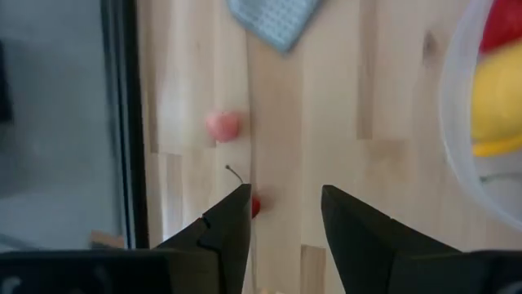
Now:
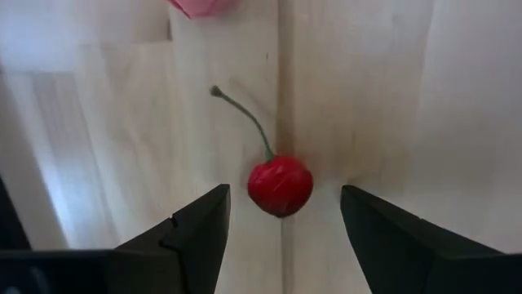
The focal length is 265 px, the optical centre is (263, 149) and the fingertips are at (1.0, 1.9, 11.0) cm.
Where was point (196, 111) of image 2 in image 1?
[220, 176]
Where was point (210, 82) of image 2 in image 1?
[226, 164]
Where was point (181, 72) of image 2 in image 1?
[217, 159]
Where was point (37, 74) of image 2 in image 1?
[168, 154]
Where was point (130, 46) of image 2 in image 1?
[201, 149]
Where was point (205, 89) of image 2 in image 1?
[224, 166]
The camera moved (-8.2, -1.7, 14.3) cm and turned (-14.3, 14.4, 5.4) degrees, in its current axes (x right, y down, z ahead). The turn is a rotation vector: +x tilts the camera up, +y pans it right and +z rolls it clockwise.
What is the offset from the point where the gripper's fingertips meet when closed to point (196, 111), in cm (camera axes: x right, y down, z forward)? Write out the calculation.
Match in image 1: (220, 176)
Lens distortion: small
Corrected for the turn = (220, 176) rotated by (14.3, -14.4, -5.4) degrees = (146, 116)
Disparity in x = 146 − 196 = -50 px
Pixels from centre = 146 − 263 = -117 px
Depth = (focal length × move right − pixels from centre × move ahead) ÷ disparity = (265 × (-8.2) − (-117) × 14.3) ÷ (-50) = (-2173 − (-1673.1)) ÷ (-50) = -499.9 ÷ (-50) = 10.0 cm
Right of the camera = (x − centre x) × depth ÷ focal length = (196 − 263) × 10.0 ÷ 265 = -2.5 cm
Down from the camera = (y − centre y) × depth ÷ focal length = (111 − 149) × 10.0 ÷ 265 = -1.4 cm
Offset = (right, down, depth) − fingertips = (-2.5, -1.4, 10.0) − (1.0, 1.9, 11.0) = (-3.5, -3.3, -1.0) cm
If I closed now, would that point be between the fingertips? no
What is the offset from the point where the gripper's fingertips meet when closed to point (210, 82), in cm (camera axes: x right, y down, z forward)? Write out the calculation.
Match in image 1: (226, 164)
Lens distortion: small
Corrected for the turn = (226, 164) rotated by (14.3, -14.4, -5.4) degrees = (151, 103)
Disparity in x = 151 − 210 = -59 px
Pixels from centre = 151 − 263 = -112 px
Depth = (focal length × move right − pixels from centre × move ahead) ÷ disparity = (265 × (-8.2) − (-112) × 14.3) ÷ (-59) = (-2173 − (-1601.6)) ÷ (-59) = -571.4 ÷ (-59) = 9.7 cm
Right of the camera = (x − centre x) × depth ÷ focal length = (210 − 263) × 9.7 ÷ 265 = -1.9 cm
Down from the camera = (y − centre y) × depth ÷ focal length = (82 − 149) × 9.7 ÷ 265 = -2.5 cm
Offset = (right, down, depth) − fingertips = (-1.9, -2.5, 9.7) − (1.0, 1.9, 11.0) = (-2.9, -4.4, -1.3) cm
If I closed now, would that point be between the fingertips? no
